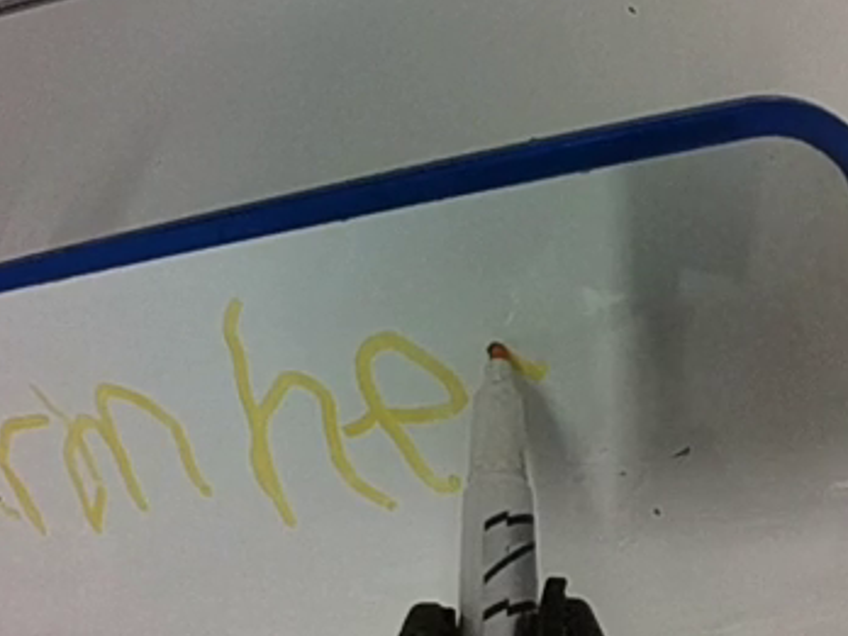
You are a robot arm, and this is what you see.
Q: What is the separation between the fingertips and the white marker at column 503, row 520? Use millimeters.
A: about 16 millimeters
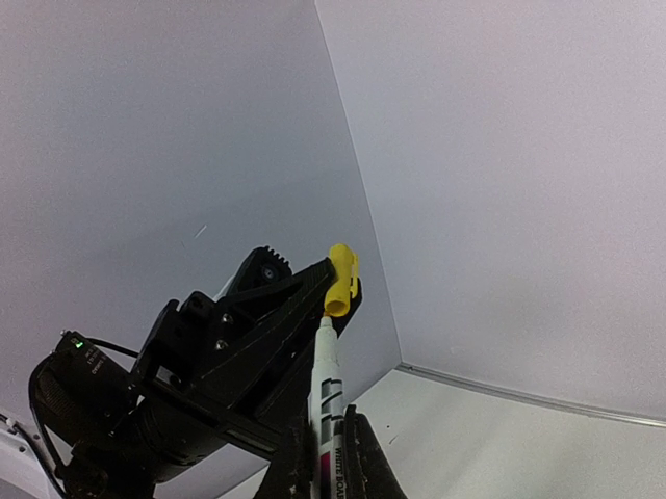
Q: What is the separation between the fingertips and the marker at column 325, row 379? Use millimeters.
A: about 16 millimeters
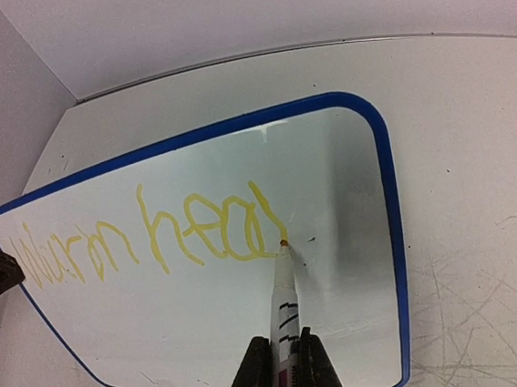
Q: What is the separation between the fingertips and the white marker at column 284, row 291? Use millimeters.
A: about 22 millimeters
